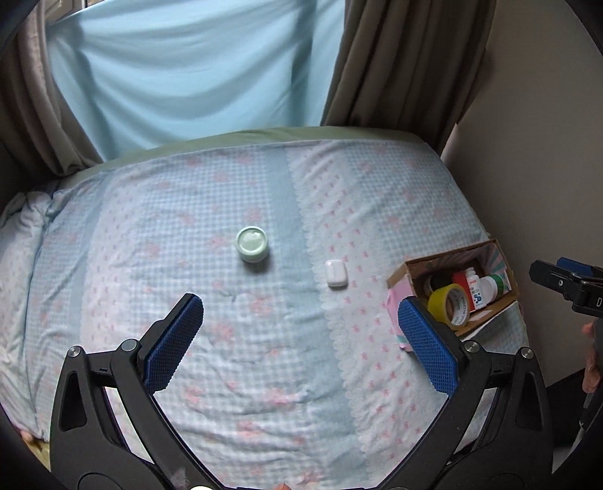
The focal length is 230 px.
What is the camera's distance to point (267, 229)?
0.53m

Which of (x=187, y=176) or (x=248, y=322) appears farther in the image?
(x=187, y=176)

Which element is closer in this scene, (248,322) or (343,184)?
(248,322)

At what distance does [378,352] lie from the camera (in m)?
0.41

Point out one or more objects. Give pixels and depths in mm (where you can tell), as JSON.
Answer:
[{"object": "light blue cloth", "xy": [189, 68]}, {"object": "pale green round jar", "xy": [253, 244], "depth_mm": 472}]

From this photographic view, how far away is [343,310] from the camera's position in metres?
0.45

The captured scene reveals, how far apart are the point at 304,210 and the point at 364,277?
0.701 ft

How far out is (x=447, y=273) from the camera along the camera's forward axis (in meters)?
0.48

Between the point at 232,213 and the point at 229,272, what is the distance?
154 millimetres

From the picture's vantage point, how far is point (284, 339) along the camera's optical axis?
41.6 cm

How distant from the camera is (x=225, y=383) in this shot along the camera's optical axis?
36.6 centimetres

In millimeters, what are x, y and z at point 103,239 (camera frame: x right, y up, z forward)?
(-530, 23, 464)

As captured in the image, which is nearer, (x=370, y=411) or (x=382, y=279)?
(x=370, y=411)

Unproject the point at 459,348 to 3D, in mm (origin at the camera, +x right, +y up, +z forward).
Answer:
(61, -38, 66)

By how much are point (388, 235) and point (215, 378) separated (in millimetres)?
509

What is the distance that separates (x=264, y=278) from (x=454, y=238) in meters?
0.53

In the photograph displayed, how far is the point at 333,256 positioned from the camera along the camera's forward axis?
1.666 feet

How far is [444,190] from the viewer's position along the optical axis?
2.120ft
